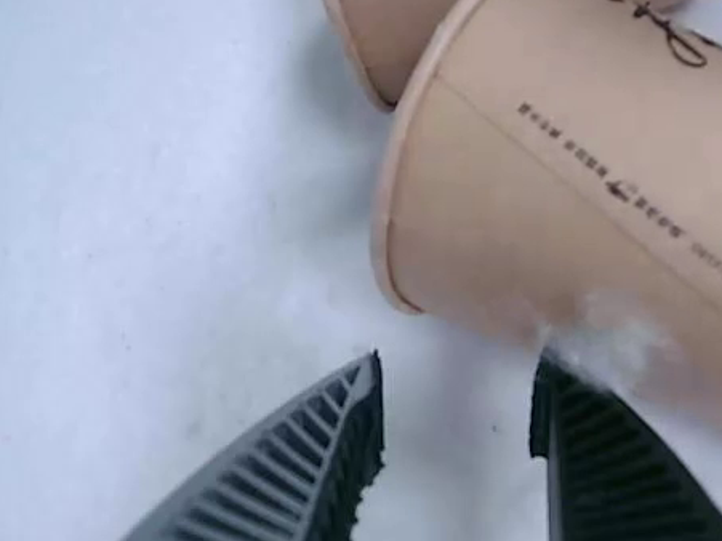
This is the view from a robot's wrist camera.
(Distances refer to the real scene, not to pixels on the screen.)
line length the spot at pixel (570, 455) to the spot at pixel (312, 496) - 3.5 centimeters
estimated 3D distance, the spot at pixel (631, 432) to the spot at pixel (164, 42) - 22.2 centimeters
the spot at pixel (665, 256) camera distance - 9.4 centimeters
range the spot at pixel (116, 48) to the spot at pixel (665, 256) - 23.8 centimeters
